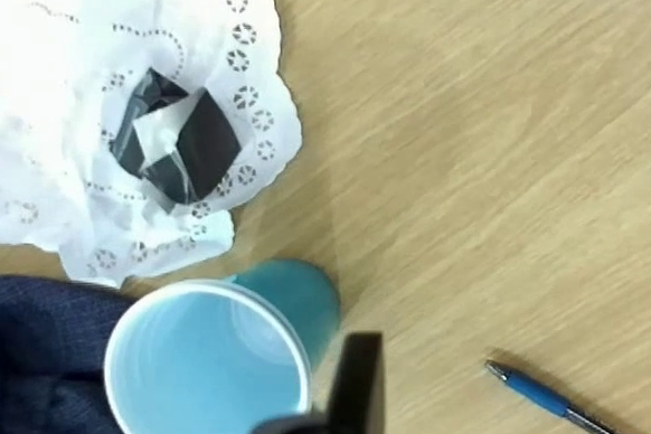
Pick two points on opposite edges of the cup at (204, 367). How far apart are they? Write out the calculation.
Real span ≈ 13.7 cm
Edge pixels: (122, 428), (327, 278)
Span in pixels = √((327 − 122)² + (428 − 278)²) = 254 px
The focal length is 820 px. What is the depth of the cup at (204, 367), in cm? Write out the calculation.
Depth = focal length × real span / span in pixels = 820 × 13.7 / 254 = 44.2 cm
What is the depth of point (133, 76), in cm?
46.8
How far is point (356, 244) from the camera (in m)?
0.48
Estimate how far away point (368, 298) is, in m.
0.49
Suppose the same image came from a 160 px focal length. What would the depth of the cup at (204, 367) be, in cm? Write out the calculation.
Depth = focal length × real span / span in pixels = 160 × 13.7 / 254 = 8.6 cm
